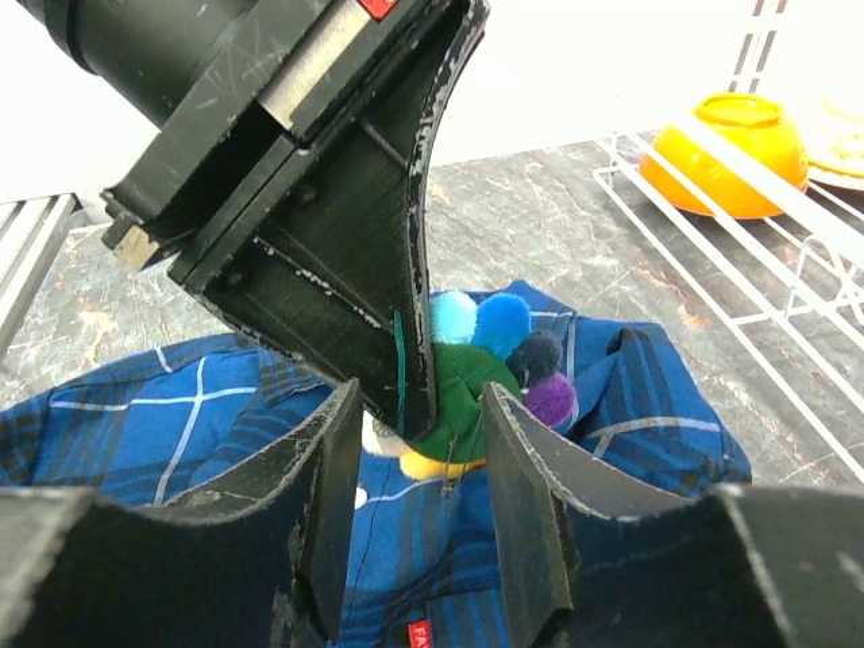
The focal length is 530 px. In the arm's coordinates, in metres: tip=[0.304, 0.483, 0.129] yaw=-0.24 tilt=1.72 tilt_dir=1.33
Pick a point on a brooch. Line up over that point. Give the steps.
Brooch: at (493, 357)
Going straight down, the gripper lands at: (425, 478)
Gap right in the image ≈ 0.022 m
Gap up in the image ≈ 0.017 m
Image right, in the arm's axes = (cos(yaw), sin(yaw)) = (cos(-0.24), sin(-0.24)) = (0.971, -0.238)
Image up, in the arm's axes = (-sin(yaw), cos(yaw)) = (0.238, 0.971)
Move = gap right × image right + gap up × image up = 0.022 × (0.971, -0.238) + 0.017 × (0.238, 0.971) = (0.025, 0.011) m
New position = tip + move = (0.304, 0.483) + (0.025, 0.011) = (0.329, 0.494) m
Length of the move = √(0.025² + 0.011²) = 0.027 m
Lined up already (within 0.02 m)? 0.027 ≥ 0.02, so no
